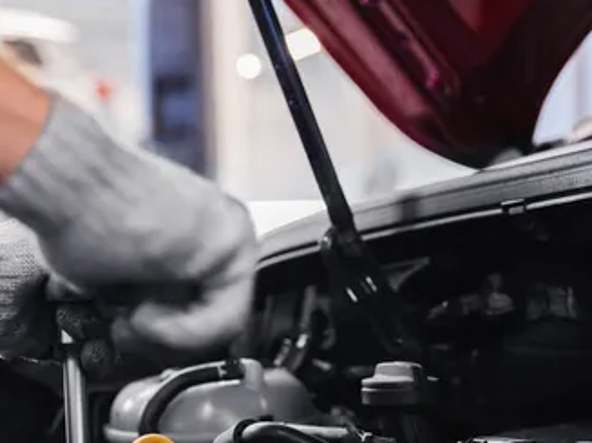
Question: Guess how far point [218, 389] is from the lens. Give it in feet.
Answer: around 5 ft

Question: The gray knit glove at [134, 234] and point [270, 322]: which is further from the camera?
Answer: point [270, 322]

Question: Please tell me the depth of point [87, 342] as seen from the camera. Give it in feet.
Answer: around 4 ft

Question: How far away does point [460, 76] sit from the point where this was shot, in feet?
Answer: around 5 ft

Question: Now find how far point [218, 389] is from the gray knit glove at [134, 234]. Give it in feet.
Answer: around 2 ft

